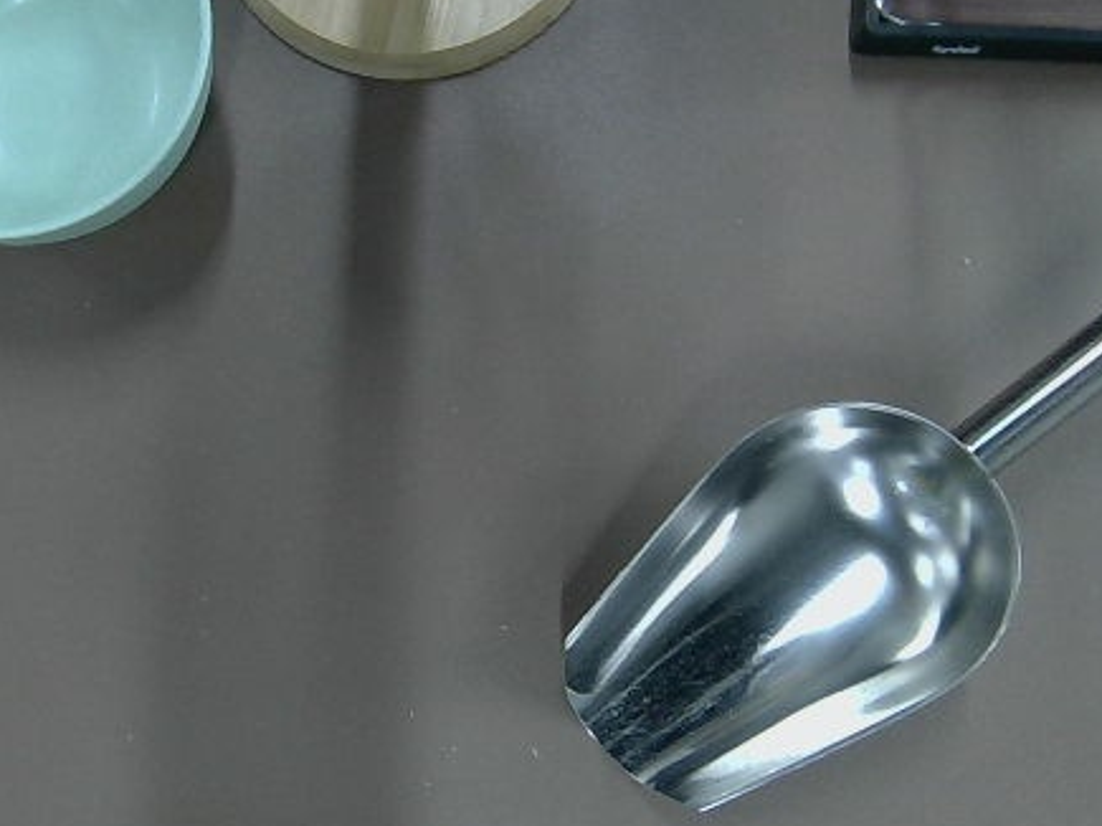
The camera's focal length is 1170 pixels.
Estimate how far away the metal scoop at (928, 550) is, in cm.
35.6
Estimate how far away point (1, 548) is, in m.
0.421
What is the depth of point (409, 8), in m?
0.420
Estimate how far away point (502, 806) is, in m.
0.399
